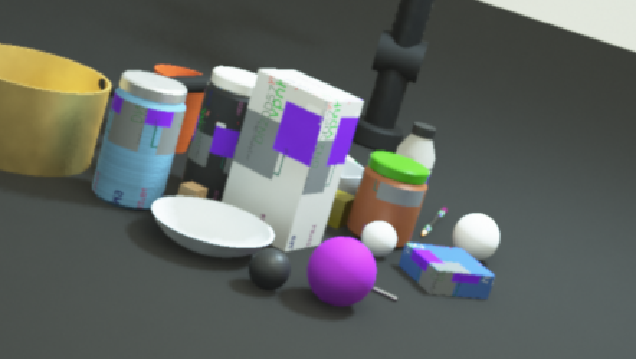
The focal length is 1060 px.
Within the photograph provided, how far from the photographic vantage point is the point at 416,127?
1345 millimetres

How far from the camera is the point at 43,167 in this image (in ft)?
3.734

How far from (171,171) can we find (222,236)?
0.658 feet

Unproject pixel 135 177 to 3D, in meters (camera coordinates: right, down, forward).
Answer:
(-0.186, -0.002, 1.101)

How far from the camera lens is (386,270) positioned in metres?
1.161

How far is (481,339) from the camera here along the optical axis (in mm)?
1047

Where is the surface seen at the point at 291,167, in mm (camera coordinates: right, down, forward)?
(-28, -13, 1113)

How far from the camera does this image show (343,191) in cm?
127.8

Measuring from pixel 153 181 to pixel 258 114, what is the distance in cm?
13.1

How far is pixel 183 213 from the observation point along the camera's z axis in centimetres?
111.5

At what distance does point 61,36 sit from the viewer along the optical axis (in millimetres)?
1811

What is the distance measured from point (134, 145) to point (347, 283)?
0.887 feet

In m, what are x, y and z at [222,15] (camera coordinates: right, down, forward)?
(-0.227, -0.392, 2.539)

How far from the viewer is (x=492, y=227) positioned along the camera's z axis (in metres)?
1.259

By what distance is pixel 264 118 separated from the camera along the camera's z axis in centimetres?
113.1
